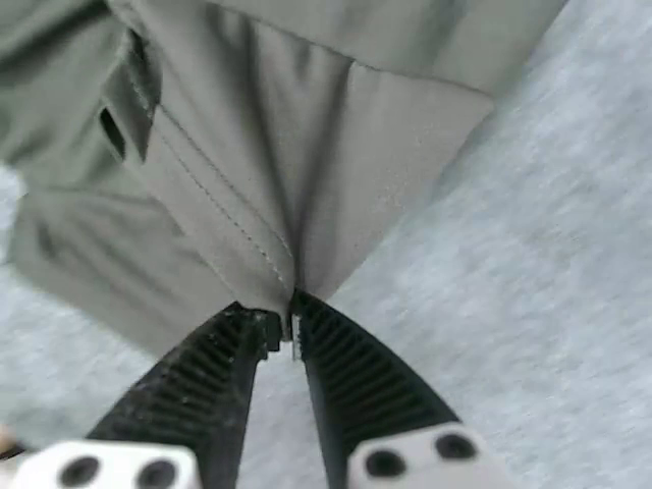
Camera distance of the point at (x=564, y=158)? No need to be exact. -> The camera is 213 millimetres from the point at (x=564, y=158).
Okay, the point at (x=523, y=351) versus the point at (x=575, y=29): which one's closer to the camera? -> That would be the point at (x=575, y=29).
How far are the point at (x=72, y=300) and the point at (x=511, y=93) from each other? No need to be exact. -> Best guess: 224 millimetres.
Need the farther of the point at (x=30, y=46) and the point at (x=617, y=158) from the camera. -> That's the point at (x=617, y=158).
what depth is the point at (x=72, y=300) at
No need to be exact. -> Roughly 226 millimetres from the viewpoint.
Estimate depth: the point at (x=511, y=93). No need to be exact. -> It's 201 millimetres away.
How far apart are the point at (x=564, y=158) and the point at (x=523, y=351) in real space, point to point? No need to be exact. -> Close to 105 millimetres.
